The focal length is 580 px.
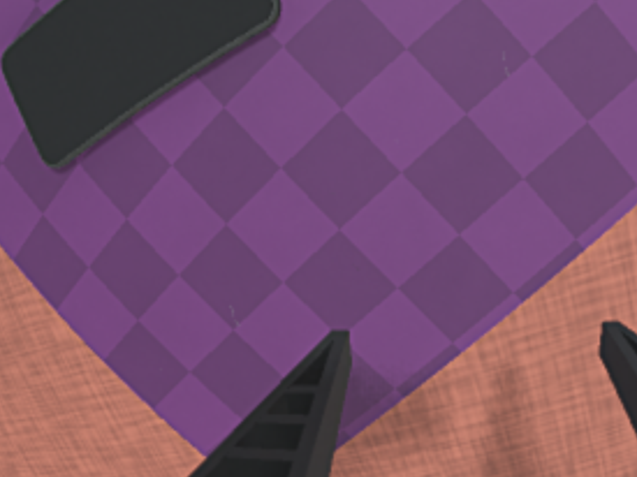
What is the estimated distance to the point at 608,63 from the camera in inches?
8.50

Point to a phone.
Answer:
[140,28]

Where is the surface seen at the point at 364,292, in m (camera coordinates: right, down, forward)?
(0.021, 0.025, 0.264)

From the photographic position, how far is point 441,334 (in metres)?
0.264

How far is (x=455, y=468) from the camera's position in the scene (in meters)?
0.285

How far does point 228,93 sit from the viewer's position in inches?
9.88

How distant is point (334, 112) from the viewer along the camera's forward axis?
9.62 inches

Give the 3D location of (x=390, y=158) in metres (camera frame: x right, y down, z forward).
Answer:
(0.030, -0.034, 0.245)

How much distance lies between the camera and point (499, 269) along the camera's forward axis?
0.820 feet

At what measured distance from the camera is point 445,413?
0.905ft

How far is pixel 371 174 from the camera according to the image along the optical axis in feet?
0.816
